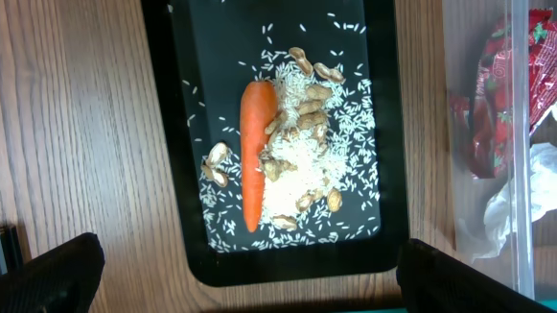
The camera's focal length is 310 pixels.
Query: Please report the left/right offset of the black tray near (173, 111) from the gripper.
Result: 2.8 inches left
Query: remaining TCP advance to the black tray near (173, 111)?
Result: ~7.5 inches
Query: Straight-line distance, gripper fingertips to the carrot near (253, 155)?
Result: ~6.7 inches
